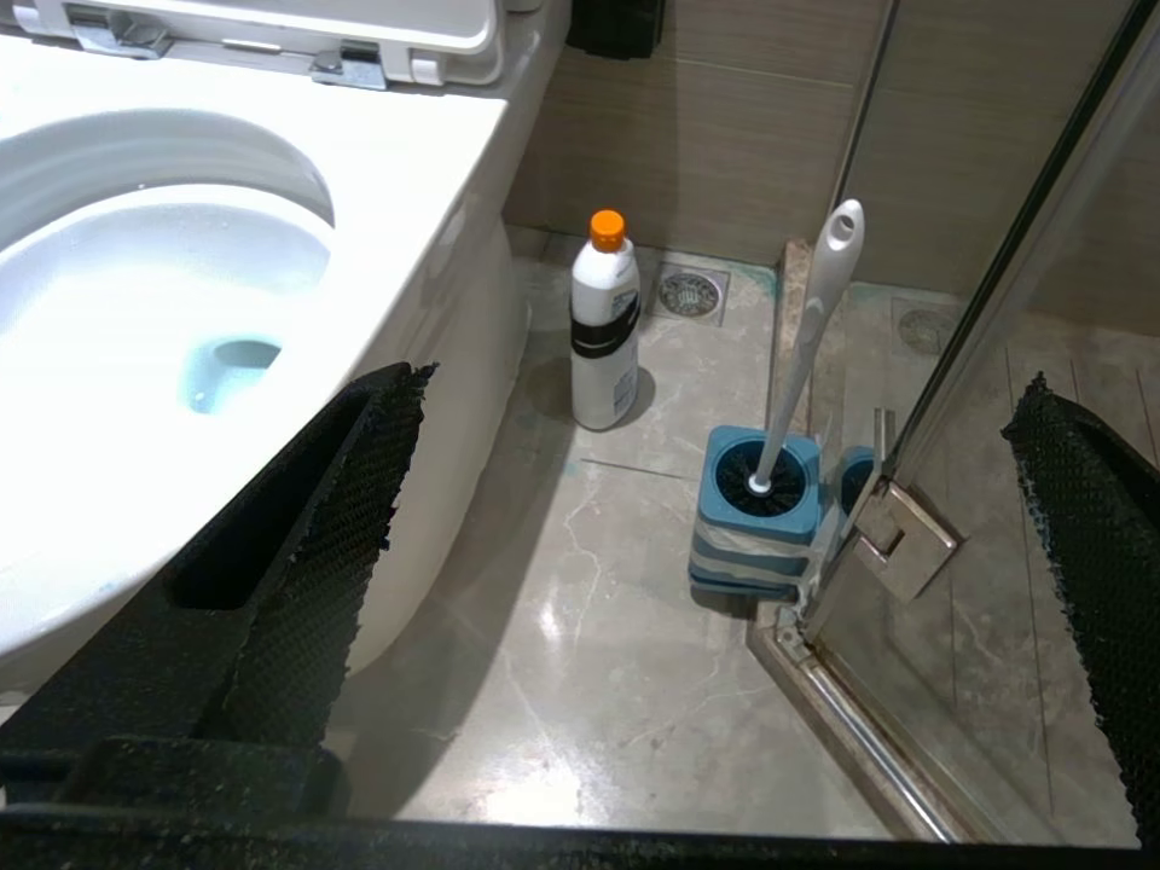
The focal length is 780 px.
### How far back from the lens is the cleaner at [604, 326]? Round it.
about 0.76 m

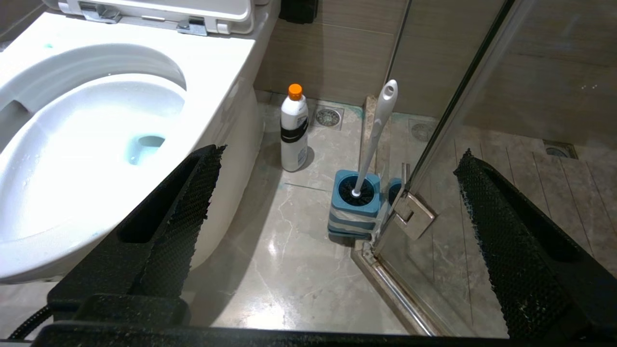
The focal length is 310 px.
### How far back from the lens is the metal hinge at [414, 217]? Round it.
about 0.48 m

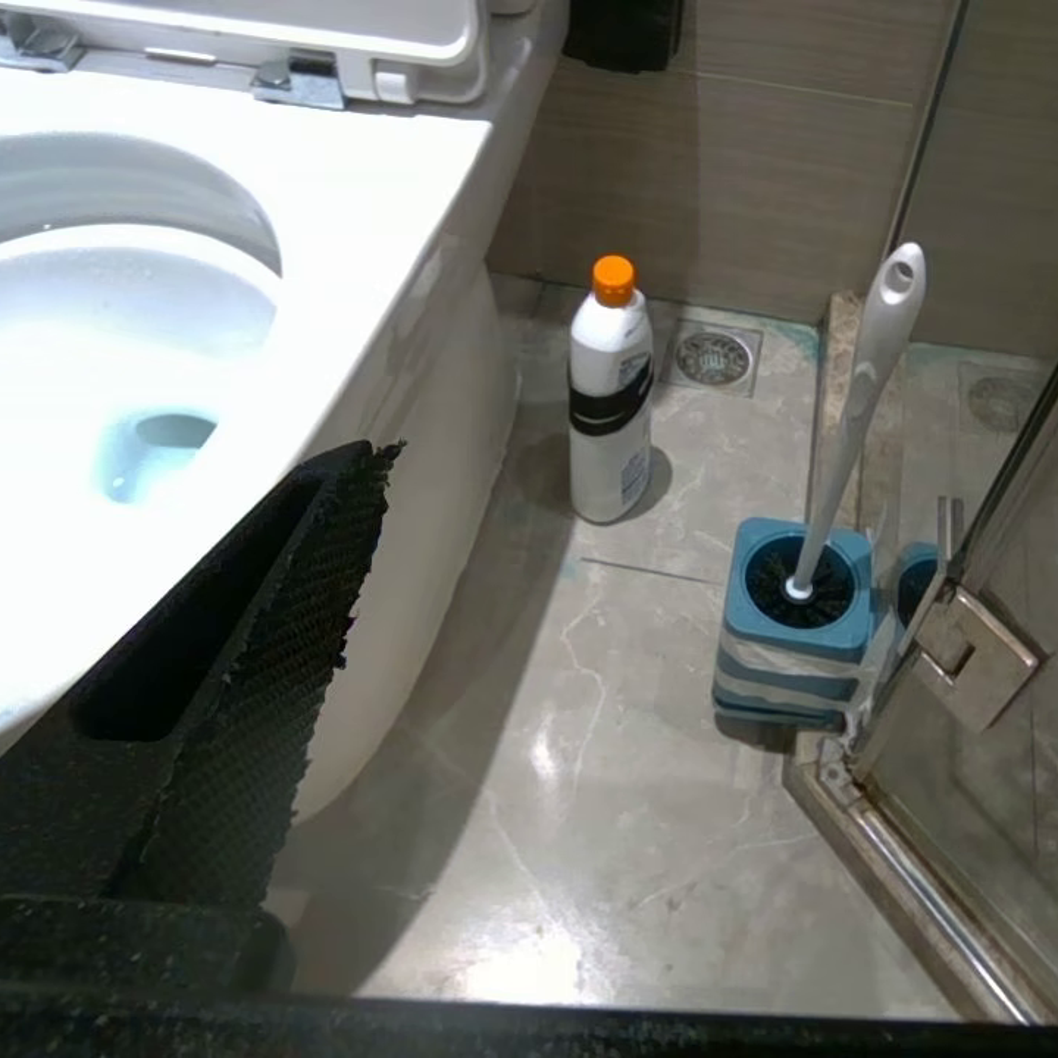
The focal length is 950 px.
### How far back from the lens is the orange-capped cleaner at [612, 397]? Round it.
about 0.76 m

